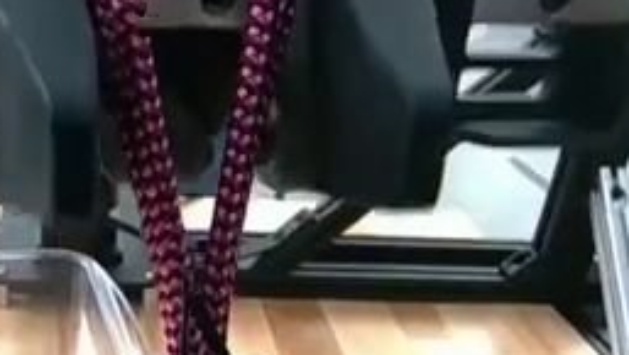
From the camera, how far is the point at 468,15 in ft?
0.506

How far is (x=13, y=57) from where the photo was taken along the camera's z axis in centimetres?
9.7

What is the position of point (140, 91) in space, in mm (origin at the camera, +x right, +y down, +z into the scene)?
(-22, -11, 101)

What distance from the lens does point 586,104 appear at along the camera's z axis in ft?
0.542

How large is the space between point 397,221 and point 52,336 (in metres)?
0.325

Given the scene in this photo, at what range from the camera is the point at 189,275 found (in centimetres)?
9.9

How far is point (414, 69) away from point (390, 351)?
0.467 meters

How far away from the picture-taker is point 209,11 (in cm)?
13.4

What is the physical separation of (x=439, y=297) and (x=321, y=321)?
103 millimetres

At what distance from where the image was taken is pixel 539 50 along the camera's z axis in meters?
0.170

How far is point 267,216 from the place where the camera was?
63.7 centimetres

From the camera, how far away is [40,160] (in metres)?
0.094

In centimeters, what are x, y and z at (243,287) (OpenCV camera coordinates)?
(-5.3, 8.1, 58.4)

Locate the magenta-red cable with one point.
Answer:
[197,91]

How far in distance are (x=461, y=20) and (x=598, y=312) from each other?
1.690ft
